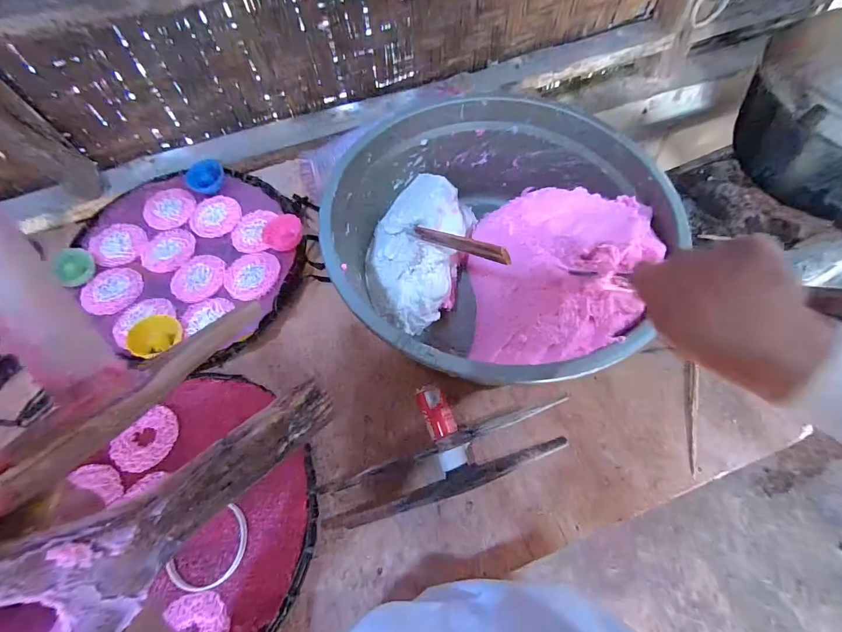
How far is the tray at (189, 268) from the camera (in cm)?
59.4
